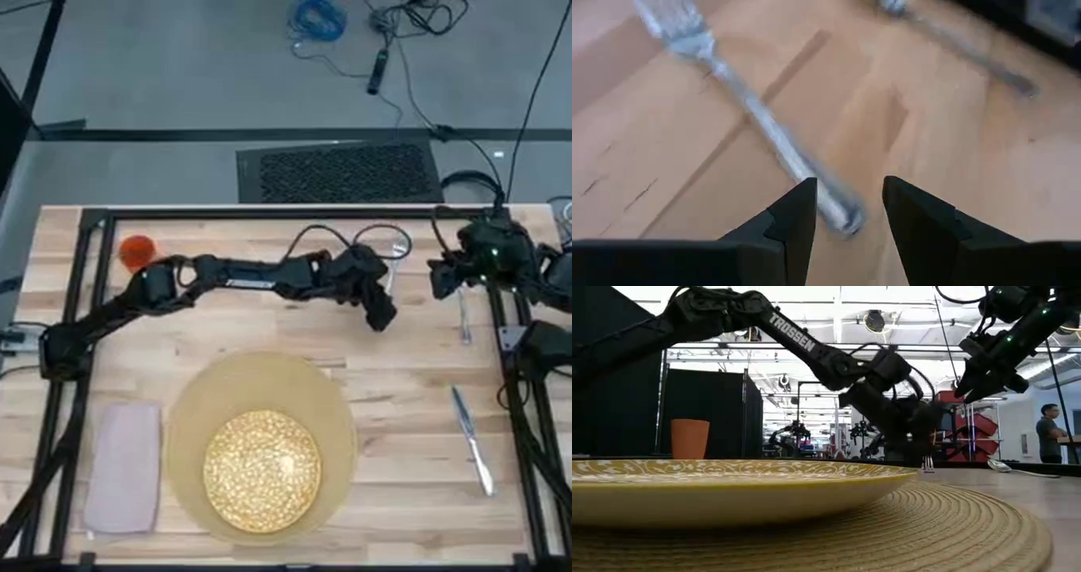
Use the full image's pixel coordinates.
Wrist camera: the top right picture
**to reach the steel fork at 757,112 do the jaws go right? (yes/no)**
No

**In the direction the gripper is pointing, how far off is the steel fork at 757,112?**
3.8 cm

